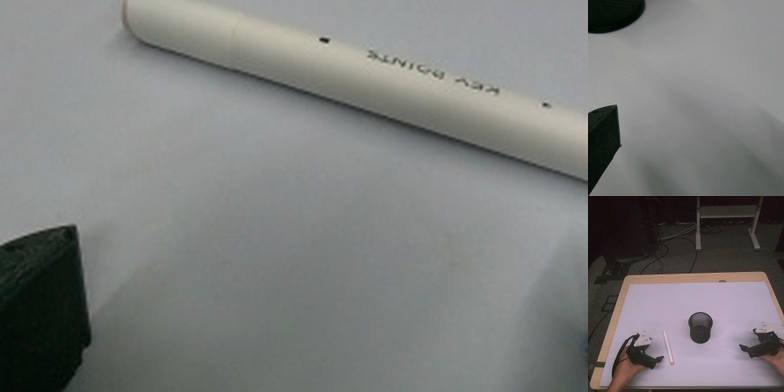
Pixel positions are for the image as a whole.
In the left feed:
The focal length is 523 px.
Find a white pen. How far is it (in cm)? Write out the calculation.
Position in the image: (454, 107)
Edge pixels: (456, 138), (473, 80)
Span in pixels = sqrt((473 - 456)^2 + (138 - 80)^2) = 60 px
Real span: about 1.3 cm
Distance from the camera = focal length * real span / span in pixels = 523 * 1.3 / 60 = 11.3 cm
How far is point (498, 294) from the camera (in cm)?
10.3
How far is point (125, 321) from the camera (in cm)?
10.1
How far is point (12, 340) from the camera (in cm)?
6.5
